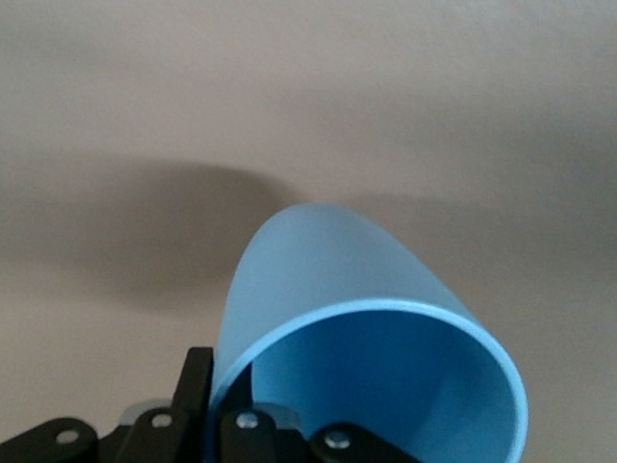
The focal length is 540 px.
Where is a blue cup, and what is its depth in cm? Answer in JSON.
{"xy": [348, 334], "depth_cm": 21.5}
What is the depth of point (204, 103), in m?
0.245
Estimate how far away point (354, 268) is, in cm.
13.8
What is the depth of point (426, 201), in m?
0.262
